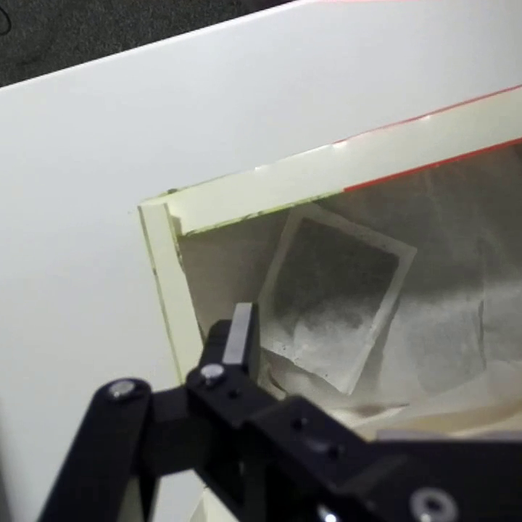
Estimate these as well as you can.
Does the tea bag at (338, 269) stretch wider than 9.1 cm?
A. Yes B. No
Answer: B
